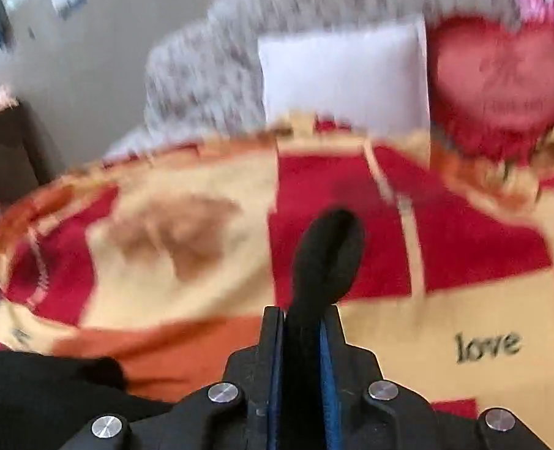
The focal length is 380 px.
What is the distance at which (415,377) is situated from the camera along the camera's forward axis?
26.3 cm

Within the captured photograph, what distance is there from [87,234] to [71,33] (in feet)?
4.361

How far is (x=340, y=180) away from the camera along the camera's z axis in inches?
19.06

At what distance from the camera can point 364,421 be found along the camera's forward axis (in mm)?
72

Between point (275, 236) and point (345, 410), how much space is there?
0.298 meters

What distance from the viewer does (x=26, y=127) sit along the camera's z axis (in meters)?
1.568

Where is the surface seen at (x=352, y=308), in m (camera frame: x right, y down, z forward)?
(0.066, 0.073, 0.323)

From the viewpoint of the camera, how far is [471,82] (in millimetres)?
706

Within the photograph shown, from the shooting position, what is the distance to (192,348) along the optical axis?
0.343 meters

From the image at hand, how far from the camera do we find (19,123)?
4.955 ft

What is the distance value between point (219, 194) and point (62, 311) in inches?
10.50

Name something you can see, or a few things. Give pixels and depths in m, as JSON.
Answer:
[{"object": "pants", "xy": [326, 253], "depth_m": 0.116}]

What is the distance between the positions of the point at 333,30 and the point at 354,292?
2.484ft

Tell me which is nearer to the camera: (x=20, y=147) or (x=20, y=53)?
(x=20, y=53)

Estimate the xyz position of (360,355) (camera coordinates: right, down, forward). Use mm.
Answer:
(22, 34, 94)

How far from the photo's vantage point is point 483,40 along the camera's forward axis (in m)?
0.725

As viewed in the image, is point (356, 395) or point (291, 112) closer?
point (356, 395)

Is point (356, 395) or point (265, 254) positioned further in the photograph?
point (265, 254)
